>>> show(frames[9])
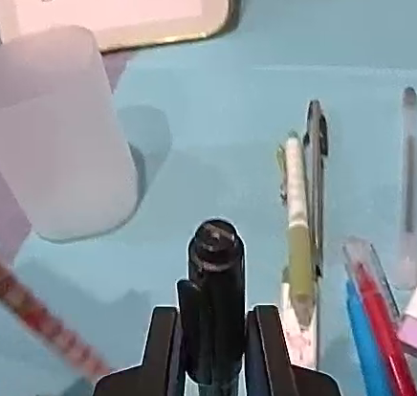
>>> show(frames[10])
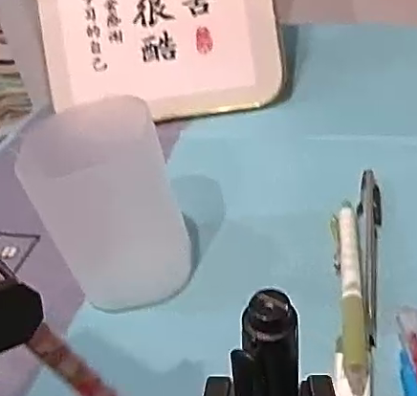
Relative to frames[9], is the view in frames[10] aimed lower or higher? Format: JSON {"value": "higher"}
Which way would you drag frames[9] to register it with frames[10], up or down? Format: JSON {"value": "down"}
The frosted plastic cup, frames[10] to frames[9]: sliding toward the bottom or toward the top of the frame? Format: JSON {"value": "toward the top"}
